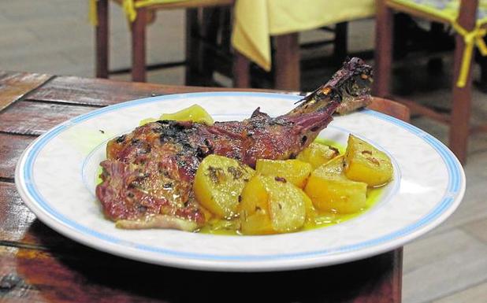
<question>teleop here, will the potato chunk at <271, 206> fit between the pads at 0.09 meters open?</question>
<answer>yes</answer>
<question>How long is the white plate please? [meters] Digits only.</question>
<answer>0.275</answer>
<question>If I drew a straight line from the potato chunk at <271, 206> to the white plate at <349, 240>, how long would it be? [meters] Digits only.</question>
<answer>0.054</answer>
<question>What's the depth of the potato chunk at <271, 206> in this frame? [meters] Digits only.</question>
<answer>0.667</answer>
